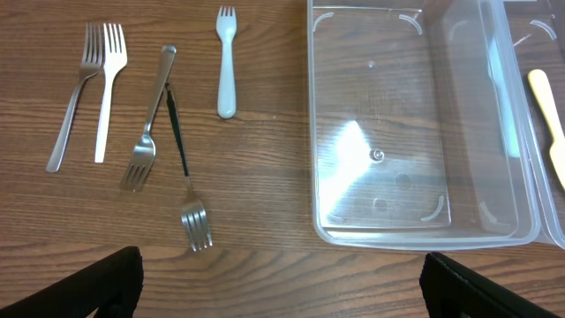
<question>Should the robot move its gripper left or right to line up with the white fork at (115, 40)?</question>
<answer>left</answer>
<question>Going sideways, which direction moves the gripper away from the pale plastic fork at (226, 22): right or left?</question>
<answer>right</answer>
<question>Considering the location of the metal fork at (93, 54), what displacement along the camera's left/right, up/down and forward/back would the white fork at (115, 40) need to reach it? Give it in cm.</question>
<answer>2.4 cm left; 2.0 cm down; 0.6 cm back</answer>
